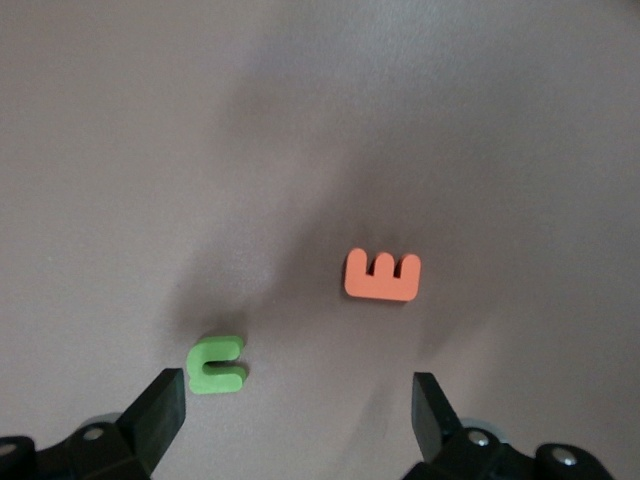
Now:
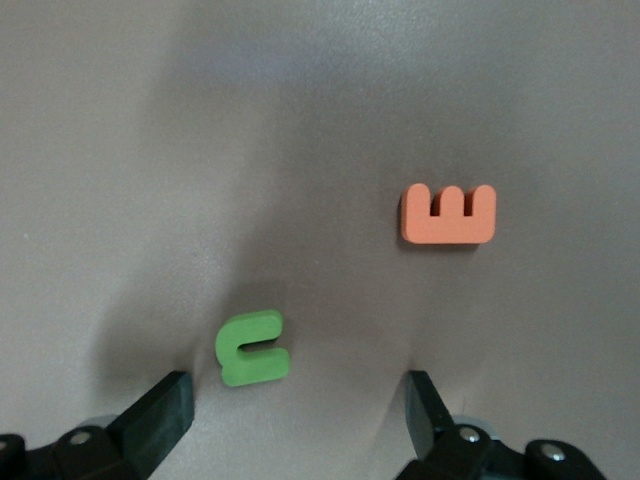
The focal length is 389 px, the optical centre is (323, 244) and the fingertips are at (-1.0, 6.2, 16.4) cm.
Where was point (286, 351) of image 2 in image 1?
[243, 370]
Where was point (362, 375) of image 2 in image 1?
[305, 395]
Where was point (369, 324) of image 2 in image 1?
[313, 355]
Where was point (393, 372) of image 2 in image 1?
[333, 395]
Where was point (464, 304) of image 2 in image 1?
[391, 348]
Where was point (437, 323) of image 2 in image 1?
[369, 361]
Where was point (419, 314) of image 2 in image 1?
[355, 352]
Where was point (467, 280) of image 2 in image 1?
[395, 329]
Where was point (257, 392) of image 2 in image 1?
[217, 400]
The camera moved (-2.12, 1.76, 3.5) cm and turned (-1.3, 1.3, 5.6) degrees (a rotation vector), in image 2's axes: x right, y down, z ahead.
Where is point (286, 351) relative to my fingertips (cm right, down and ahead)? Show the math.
Match in image 1: (243, 370)
Lens distortion: small
Corrected for the turn = (243, 370) rotated by (1.3, -1.3, -5.6) degrees = (247, 368)
Shift in x = 247 - 286 = -39 px
Pixels from centre = 247 - 323 = -76 px
Depth = (focal length * move right - pixels from centre * move ahead) / shift = (389 * (-2.12) - (-76) * 3.5) / (-39) = (-824.68 - (-266)) / (-39) = -558.68 / (-39) = 14.3 cm
Right of the camera = (x - centre x) * depth / focal length = (286 - 323) * 14.3 / 389 = -1.4 cm
Down from the camera = (y - centre y) * depth / focal length = (351 - 244) * 14.3 / 389 = 3.9 cm
Offset = (right, down, depth) - fingertips = (-1.4, 3.9, 14.3) - (-1.0, 6.2, 16.4) = (-0.4, -2.3, -2.1) cm
Between the fingers? no
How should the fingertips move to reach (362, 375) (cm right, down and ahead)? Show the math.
Match in image 1: (305, 395)
Lens distortion: small
Corrected for the turn = (305, 395) rotated by (1.3, -1.3, -5.6) degrees = (311, 387)
Shift in x = 311 - 362 = -51 px
Pixels from centre = 311 - 323 = -12 px
Depth = (focal length * move right - pixels from centre * move ahead) / shift = (389 * (-2.12) - (-12) * 3.5) / (-51) = (-824.68 - (-42)) / (-51) = -782.68 / (-51) = 15.3 cm
Right of the camera = (x - centre x) * depth / focal length = (362 - 323) * 15.3 / 389 = 1.5 cm
Down from the camera = (y - centre y) * depth / focal length = (375 - 244) * 15.3 / 389 = 5.2 cm
Offset = (right, down, depth) - fingertips = (1.5, 5.2, 15.3) - (-1.0, 6.2, 16.4) = (2.5, -1.0, -1.1) cm
Between the fingers? maybe
